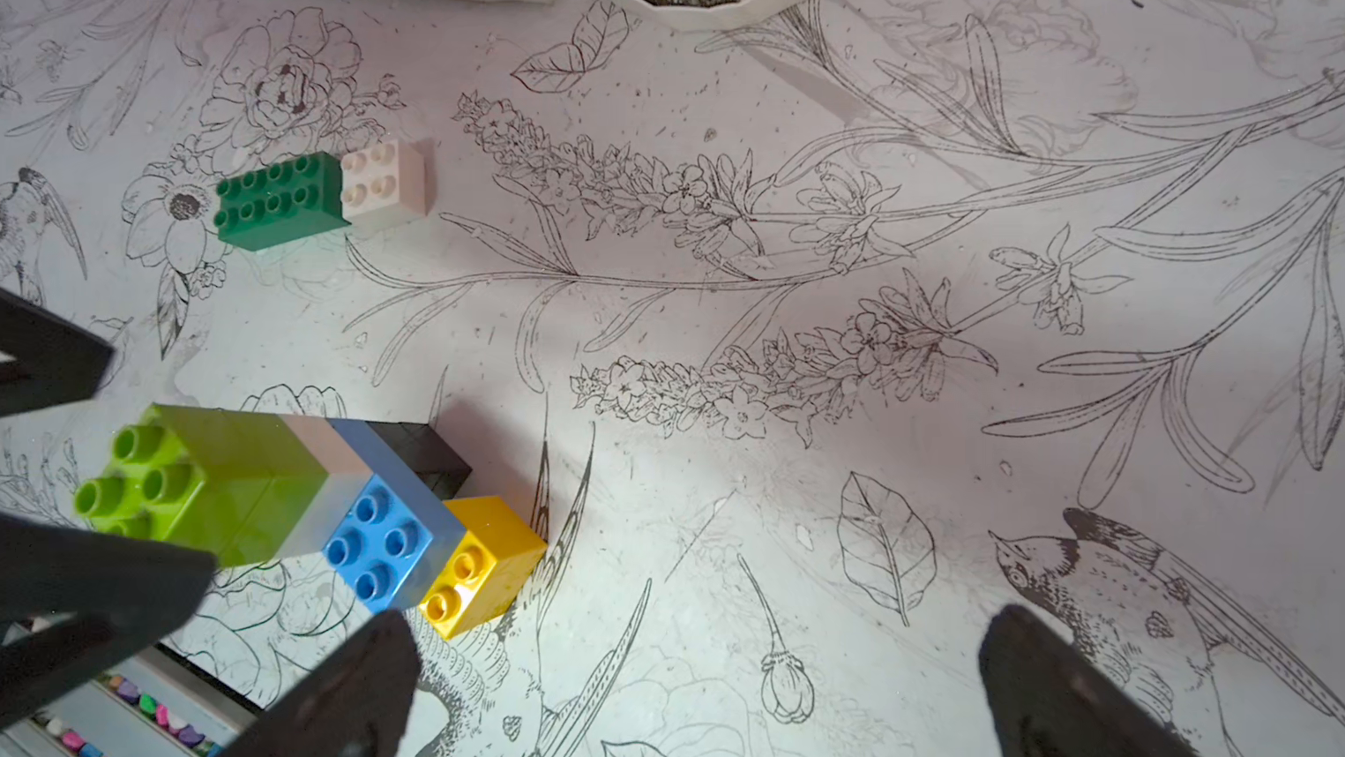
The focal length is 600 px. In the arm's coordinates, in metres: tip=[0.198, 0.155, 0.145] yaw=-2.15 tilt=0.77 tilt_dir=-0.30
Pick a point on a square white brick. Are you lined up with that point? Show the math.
Square white brick: at (385, 186)
Going straight down, the gripper lands at: (794, 552)
Error right in the image ≈ -0.181 m
Error up in the image ≈ 0.148 m
Image right, in the arm's axes = (cos(yaw), sin(yaw)) = (cos(-2.15), sin(-2.15)) = (-0.547, -0.837)
Image up, in the arm's axes = (-sin(yaw), cos(yaw)) = (0.837, -0.547)
Move = error right × image right + error up × image up = -0.181 × (-0.547, -0.837) + 0.148 × (0.837, -0.547) = (0.223, 0.071) m
New position = tip + move = (0.198, 0.155) + (0.223, 0.071) = (0.421, 0.226) m
Length of the move = √(0.223² + 0.071²) = 0.234 m
Lined up (within 0.02 m)? 0.234 ≥ 0.02, so no
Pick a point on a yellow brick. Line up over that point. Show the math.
Yellow brick: at (491, 565)
Going straight down, the gripper lands at: (794, 552)
Error right in the image ≈ -0.103 m
Error up in the image ≈ -0.004 m
Image right, in the arm's axes = (cos(yaw), sin(yaw)) = (cos(-2.15), sin(-2.15)) = (-0.547, -0.837)
Image up, in the arm's axes = (-sin(yaw), cos(yaw)) = (0.837, -0.547)
Move = error right × image right + error up × image up = -0.103 × (-0.547, -0.837) + (-0.004) × (0.837, -0.547) = (0.053, 0.088) m
New position = tip + move = (0.198, 0.155) + (0.053, 0.088) = (0.251, 0.243) m
Length of the move = √(0.053² + 0.088²) = 0.103 m
Lined up to begin with (within 0.02 m)? 0.103 ≥ 0.02, so no
